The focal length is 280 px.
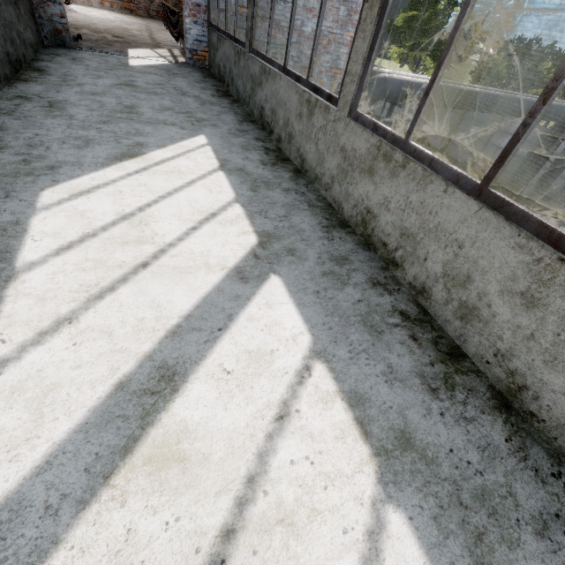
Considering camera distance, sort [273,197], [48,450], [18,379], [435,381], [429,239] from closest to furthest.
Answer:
[48,450], [18,379], [435,381], [429,239], [273,197]

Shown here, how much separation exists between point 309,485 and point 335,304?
1099 millimetres

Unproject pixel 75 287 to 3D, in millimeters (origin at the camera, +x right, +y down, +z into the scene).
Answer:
(-1264, 30, 1725)

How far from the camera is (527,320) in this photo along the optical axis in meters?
1.53

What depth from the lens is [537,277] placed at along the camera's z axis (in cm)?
146

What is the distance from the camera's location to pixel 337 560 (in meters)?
1.05

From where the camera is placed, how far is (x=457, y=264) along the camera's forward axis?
1846 millimetres

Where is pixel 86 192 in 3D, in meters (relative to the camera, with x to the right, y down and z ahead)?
(-1.70, -0.79, 2.46)

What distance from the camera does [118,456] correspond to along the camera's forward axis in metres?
1.16

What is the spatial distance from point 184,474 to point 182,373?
0.45m

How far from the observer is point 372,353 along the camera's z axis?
175 cm

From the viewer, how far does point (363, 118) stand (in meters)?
2.48

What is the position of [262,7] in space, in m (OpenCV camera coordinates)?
(-0.48, -6.70, 6.88)

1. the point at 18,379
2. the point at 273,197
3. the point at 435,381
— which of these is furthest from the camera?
the point at 273,197

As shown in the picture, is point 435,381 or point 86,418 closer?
point 86,418

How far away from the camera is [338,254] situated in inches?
95.7

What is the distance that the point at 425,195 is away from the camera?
199 cm

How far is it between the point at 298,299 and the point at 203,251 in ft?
2.71

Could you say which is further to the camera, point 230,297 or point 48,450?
point 230,297

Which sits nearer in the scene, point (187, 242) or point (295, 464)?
point (295, 464)

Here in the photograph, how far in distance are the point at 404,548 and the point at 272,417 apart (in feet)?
2.33

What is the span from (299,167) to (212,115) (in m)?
2.08

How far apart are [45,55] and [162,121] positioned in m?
3.87
